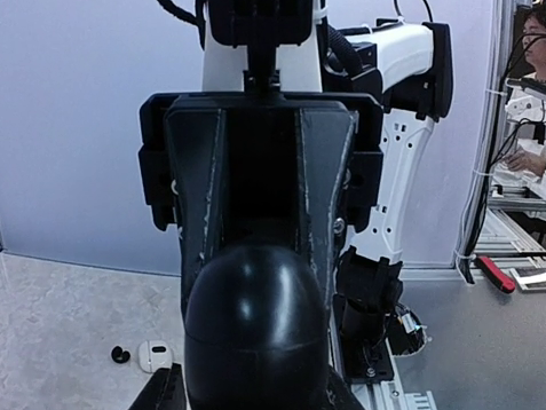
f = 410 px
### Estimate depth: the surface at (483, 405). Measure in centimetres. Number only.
45.0

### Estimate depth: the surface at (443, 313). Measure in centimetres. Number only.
64.1

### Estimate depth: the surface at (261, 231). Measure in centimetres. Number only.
16.1

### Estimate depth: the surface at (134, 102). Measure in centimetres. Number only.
67.2

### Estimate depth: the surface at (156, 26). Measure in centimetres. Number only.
62.1

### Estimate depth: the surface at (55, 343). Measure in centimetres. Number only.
51.8

